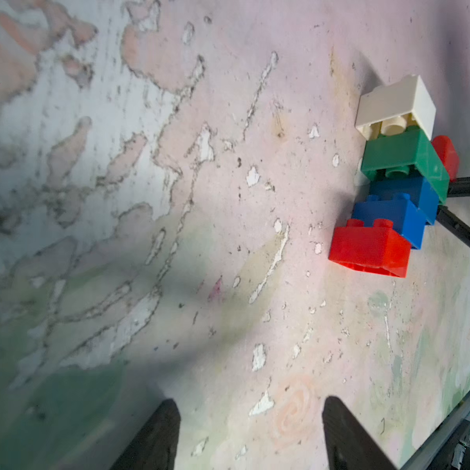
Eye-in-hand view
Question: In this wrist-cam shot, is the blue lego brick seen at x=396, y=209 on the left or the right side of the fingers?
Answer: Right.

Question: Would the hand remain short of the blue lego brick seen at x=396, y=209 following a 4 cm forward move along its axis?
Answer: Yes.

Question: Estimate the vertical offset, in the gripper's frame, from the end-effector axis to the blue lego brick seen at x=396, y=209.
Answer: 4.2 cm up.

